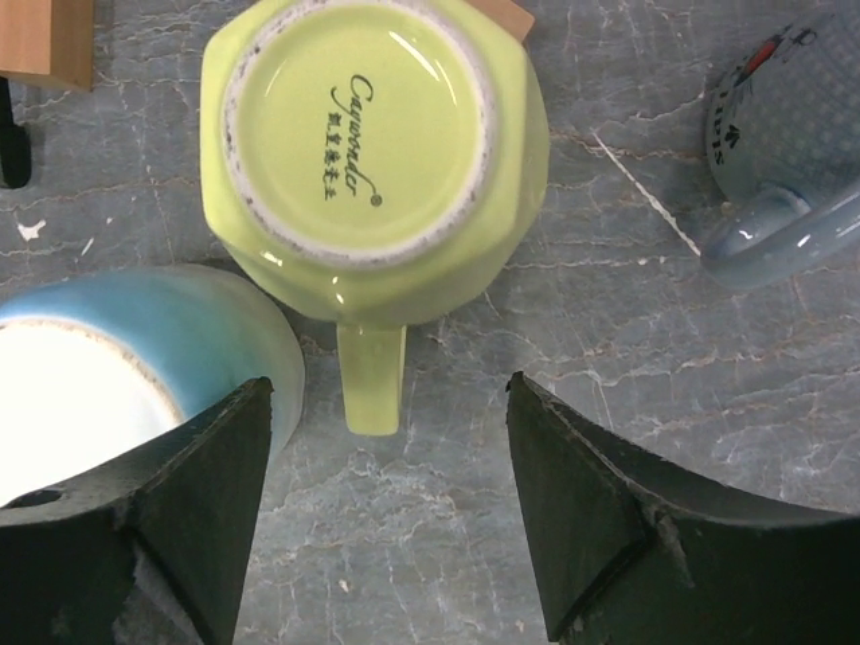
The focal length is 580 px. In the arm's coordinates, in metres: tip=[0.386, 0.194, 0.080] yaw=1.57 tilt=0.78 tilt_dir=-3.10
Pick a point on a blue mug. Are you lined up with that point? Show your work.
Blue mug: at (82, 368)
Going straight down, the gripper lands at: (388, 389)
Error right in the image ≈ -0.069 m
Error up in the image ≈ 0.008 m
Image right, in the arm's axes = (cos(yaw), sin(yaw)) = (cos(1.57), sin(1.57)) = (0.001, 1.000)
Image up, in the arm's axes = (-sin(yaw), cos(yaw)) = (-1.000, 0.001)
Move = error right × image right + error up × image up = -0.069 × (0.001, 1.000) + 0.008 × (-1.000, 0.001) = (-0.008, -0.069) m
Goal = tip + move = (0.386, 0.194) + (-0.008, -0.069) = (0.378, 0.125) m
Distance to move = √((-0.008)² + (-0.069)²) = 0.069 m
Lined up (within 0.02 m)? 0.069 ≥ 0.02, so no
